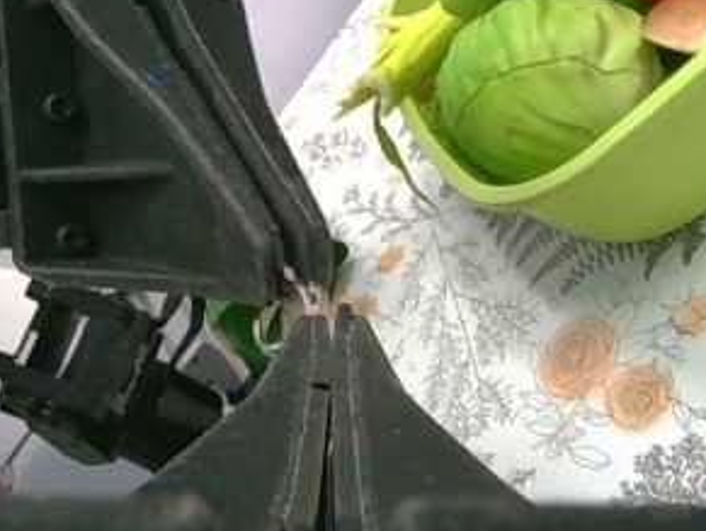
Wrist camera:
Find the depth of pixel (209, 64).
=> ~19.1 cm.
Depth check: is pixel (93, 153) in front of pixel (476, 360) from the camera's point of view? Answer yes or no.
=> Yes.
What's the range from the camera to pixel (8, 217)?
=> ~21.8 cm.
From this vantage point, how far off is pixel (302, 321)?
=> ~14.2 cm.
Quick one: how much further out is pixel (651, 69) than pixel (234, 469)?
=> ~29.9 cm.
Estimate the distance that separates pixel (93, 153) and pixel (302, 321).
=> ~8.7 cm.
How far does pixel (234, 469) sit from pixel (8, 217)?
=> ~14.9 cm.
